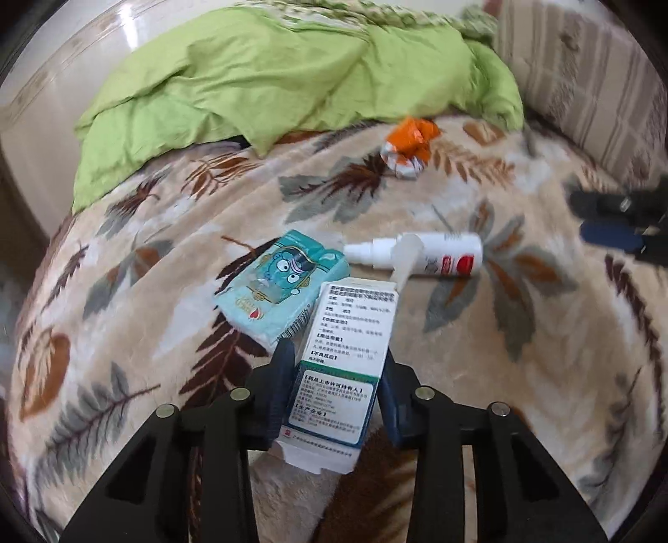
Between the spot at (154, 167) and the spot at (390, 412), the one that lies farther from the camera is the spot at (154, 167).
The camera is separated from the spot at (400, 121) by 413 millimetres.
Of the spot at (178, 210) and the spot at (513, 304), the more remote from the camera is the spot at (178, 210).
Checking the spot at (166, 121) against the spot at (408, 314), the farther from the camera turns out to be the spot at (166, 121).
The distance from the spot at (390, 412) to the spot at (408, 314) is 90 millimetres.
